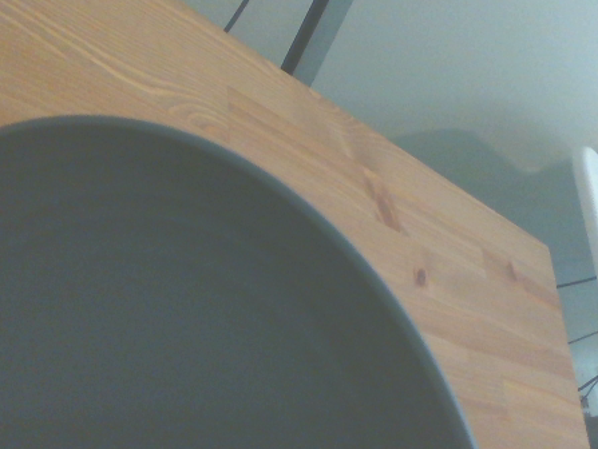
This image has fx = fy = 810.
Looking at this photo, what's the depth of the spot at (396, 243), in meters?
It's roughly 0.632m from the lens.
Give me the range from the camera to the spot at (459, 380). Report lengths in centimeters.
63.9cm.
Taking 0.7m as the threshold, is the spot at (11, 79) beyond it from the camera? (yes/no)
No
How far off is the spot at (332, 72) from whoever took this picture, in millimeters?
Somewhere near 1040mm.
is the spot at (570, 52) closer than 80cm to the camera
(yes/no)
No
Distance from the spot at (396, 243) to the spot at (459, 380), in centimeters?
My estimate is 12.0cm.
